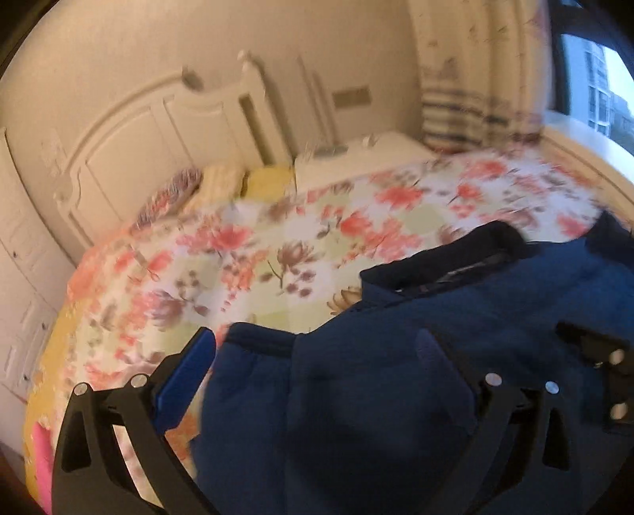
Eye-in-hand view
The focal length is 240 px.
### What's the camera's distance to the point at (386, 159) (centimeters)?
84 centimeters

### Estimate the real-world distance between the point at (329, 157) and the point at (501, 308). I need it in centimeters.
95 centimeters

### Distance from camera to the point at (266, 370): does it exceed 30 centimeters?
no

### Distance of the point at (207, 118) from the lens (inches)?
35 inches

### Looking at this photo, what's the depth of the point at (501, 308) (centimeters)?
15 centimeters

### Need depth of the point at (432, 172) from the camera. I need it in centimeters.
41 centimeters

